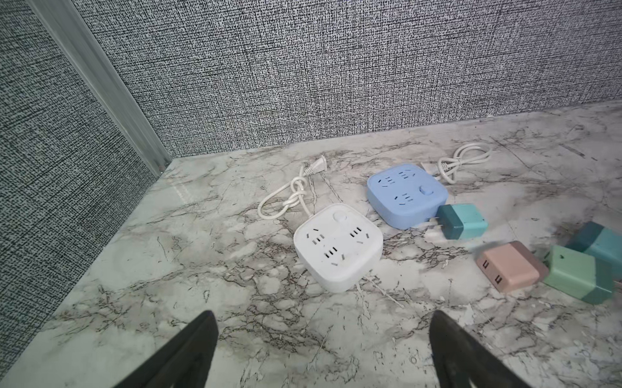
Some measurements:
The physical width of the white cube socket comes out to 3.9 inches.
Looking through the camera, the teal plug at 463,222 is about 10.8 inches away.
